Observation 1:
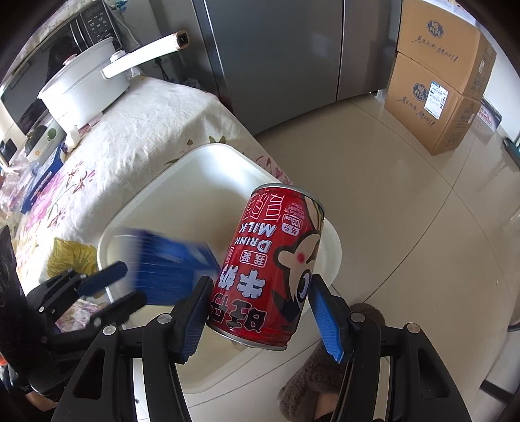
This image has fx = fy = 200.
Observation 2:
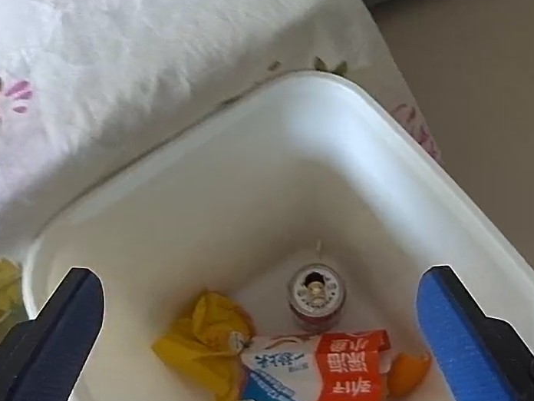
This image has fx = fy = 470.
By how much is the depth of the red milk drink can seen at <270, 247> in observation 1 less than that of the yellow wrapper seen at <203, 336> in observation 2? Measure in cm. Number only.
29.5
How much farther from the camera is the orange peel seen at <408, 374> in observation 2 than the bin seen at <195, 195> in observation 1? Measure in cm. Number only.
7.7
